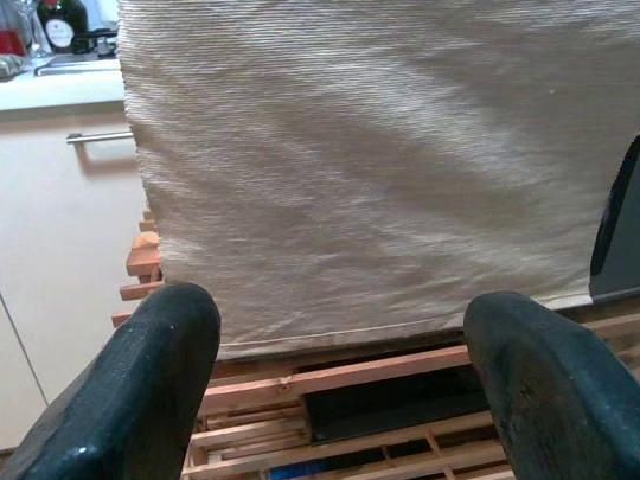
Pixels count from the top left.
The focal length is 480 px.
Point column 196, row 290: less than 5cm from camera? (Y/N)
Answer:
N.
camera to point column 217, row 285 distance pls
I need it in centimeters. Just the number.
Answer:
31.9
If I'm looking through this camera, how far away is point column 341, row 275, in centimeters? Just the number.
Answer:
33.4
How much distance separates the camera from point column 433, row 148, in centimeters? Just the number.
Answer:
30.5
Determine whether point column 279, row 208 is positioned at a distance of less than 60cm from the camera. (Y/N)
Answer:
Y.
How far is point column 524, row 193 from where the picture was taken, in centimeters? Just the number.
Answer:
34.0
